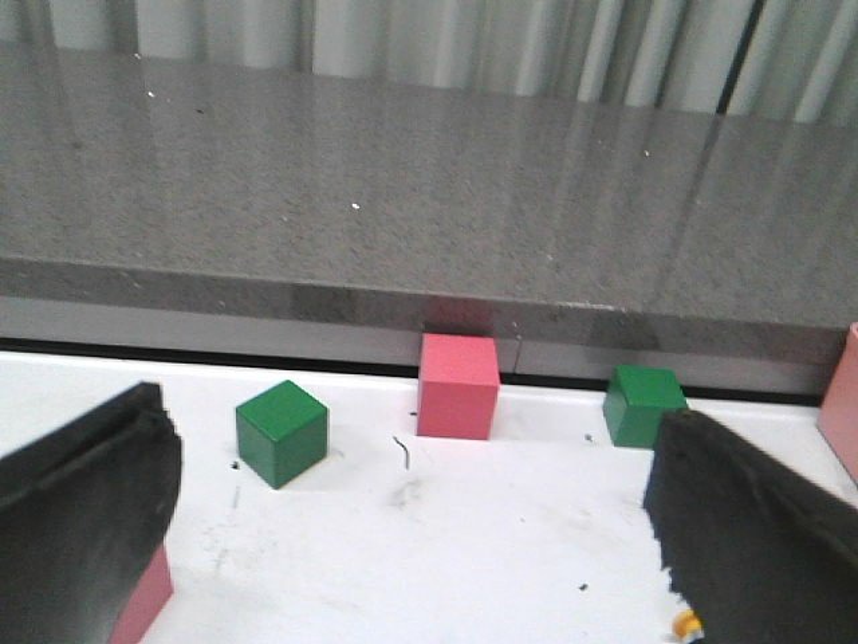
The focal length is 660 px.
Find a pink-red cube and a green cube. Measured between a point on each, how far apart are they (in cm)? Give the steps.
Pink-red cube: at (460, 379), depth ≈ 49.6 cm
Green cube: at (282, 425), depth ≈ 45.5 cm
Gap in the image plane ≈ 12.8 cm
Depth gap = 49.6 - 45.5 = 4.1 cm
Distance = √(gap in the image plane² + depth gap²) = √(12.8² + 4.1²) = 13.4 cm
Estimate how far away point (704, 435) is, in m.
0.087
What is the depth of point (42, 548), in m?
0.069
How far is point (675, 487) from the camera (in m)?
0.095
